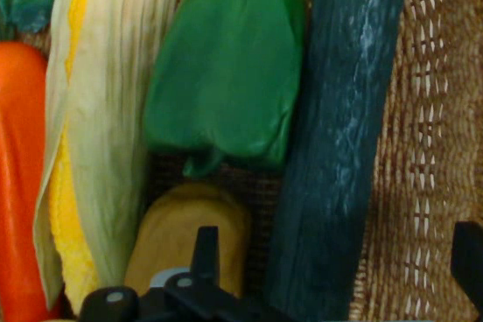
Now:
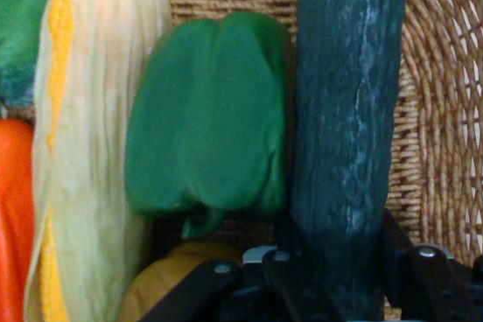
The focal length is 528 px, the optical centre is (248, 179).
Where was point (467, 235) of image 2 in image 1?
[412, 174]
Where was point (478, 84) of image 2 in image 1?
[432, 41]
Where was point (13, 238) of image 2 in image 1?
[14, 149]
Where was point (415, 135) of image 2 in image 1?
hidden
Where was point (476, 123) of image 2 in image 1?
[427, 75]
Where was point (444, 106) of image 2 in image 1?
[401, 59]
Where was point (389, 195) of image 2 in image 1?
hidden
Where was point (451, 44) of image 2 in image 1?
[412, 5]
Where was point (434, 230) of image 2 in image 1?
[384, 169]
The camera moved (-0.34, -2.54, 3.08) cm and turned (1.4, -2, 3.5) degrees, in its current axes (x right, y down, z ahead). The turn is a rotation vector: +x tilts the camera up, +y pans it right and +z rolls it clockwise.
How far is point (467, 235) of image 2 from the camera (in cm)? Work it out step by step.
Same point in image 1: (412, 174)
Lens distortion: small
Without the rotation = (412, 174) rotated by (-1.4, 2, -3.5) degrees = (432, 176)
Shift in y = 176 − 235 = -59 px
Pixels from centre = 176 − 179 = -3 px
Depth = (focal length × move down − pixels from centre × move ahead) / shift = (528 × (-2.54) − (-3) × 3.08) / (-59) = (-1341.12 − (-9.24)) / (-59) = -1331.88 / (-59) = 22.6 cm
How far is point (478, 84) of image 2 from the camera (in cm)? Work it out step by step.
Same point in image 1: (432, 41)
Lens distortion: small
Without the rotation = (432, 41) rotated by (-1.4, 2, -3.5) degrees = (443, 41)
Shift in y = 41 − 84 = -43 px
Pixels from centre = 41 − 179 = -138 px
Depth = (focal length × move down − pixels from centre × move ahead) / shift = (528 × (-2.54) − (-138) × 3.08) / (-43) = (-1341.12 − (-425.04)) / (-43) = -916.08 / (-43) = 21.3 cm
